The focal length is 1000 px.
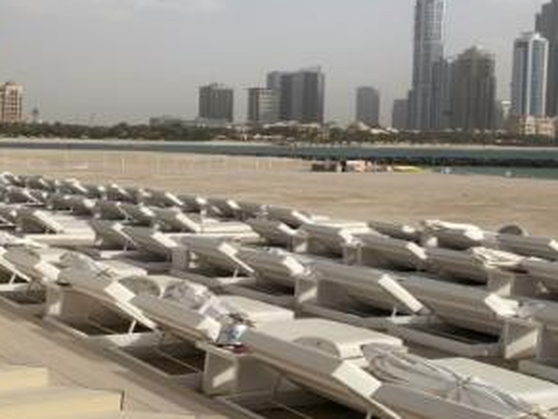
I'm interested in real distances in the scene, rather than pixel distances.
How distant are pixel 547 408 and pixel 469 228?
6758 millimetres

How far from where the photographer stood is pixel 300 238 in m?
11.5

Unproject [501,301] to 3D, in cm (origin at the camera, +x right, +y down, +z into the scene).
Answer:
(152, 62, 687)

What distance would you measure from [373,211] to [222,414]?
18082 millimetres

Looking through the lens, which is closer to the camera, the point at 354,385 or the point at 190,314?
the point at 354,385

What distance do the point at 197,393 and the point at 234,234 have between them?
7.80 meters

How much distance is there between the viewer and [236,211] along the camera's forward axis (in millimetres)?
14439

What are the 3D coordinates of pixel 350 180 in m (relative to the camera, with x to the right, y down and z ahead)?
(2.77, -1.11, 38.64)

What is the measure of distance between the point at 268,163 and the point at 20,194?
123 feet

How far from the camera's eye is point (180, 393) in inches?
191

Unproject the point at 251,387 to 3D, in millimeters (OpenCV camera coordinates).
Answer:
(-141, 903, 5154)

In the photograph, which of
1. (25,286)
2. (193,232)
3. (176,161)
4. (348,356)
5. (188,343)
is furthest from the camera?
(176,161)

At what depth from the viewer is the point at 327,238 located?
431 inches

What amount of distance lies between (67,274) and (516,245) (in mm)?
5426

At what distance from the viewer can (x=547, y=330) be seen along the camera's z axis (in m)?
6.20

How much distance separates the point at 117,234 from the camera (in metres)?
11.4

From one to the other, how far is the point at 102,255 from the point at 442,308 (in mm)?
4768

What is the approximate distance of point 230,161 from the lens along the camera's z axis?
5289 cm

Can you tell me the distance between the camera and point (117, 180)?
3377cm

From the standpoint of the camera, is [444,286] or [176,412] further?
[444,286]

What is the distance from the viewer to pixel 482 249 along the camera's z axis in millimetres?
9621

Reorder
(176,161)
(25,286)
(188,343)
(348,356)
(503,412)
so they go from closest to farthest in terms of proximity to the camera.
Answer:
(503,412) < (348,356) < (188,343) < (25,286) < (176,161)

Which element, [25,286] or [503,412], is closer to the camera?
[503,412]
